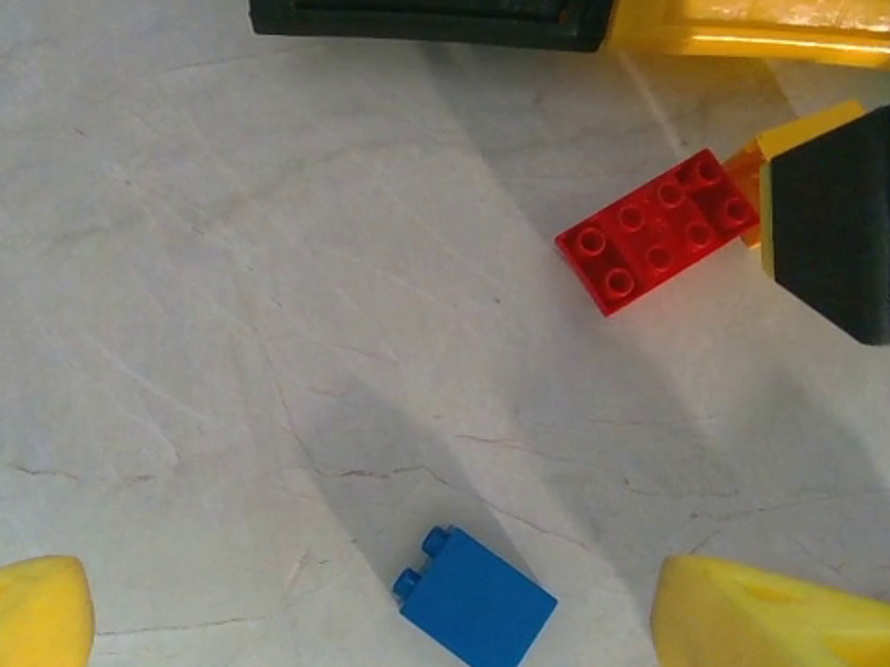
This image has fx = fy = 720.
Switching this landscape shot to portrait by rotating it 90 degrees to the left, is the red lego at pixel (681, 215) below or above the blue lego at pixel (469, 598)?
above
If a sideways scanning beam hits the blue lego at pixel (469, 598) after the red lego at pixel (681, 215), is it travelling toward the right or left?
left
